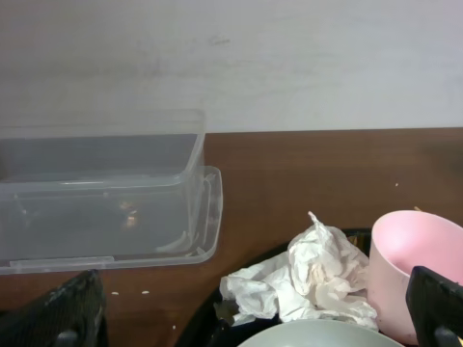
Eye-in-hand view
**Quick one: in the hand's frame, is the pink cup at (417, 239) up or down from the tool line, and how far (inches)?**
3.6 in down

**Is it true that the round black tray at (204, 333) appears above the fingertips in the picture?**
no

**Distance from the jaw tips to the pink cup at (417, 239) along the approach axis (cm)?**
14.0 cm

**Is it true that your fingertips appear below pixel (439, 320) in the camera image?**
no

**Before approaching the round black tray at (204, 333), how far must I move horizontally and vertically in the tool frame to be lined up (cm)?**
4.2 cm to the left; 15.1 cm down

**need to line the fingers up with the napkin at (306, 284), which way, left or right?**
right

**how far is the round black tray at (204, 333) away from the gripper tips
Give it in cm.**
18.5 cm

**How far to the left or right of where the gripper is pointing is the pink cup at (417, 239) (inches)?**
5.3 in to the right

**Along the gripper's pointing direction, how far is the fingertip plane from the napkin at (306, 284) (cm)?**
11.8 cm

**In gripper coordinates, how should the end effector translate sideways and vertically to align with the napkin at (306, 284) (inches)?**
1.6 in to the right; 4.7 in down

